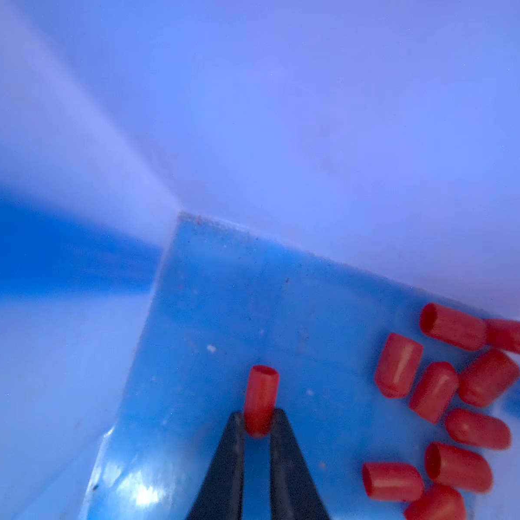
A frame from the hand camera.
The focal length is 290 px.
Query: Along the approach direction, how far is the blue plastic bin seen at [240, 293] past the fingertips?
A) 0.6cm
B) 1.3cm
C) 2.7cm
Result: C
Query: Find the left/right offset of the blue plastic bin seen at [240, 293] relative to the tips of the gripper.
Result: 0.8cm left
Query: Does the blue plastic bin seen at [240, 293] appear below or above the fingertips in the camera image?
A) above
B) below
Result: A
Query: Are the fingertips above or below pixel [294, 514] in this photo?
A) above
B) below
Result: A
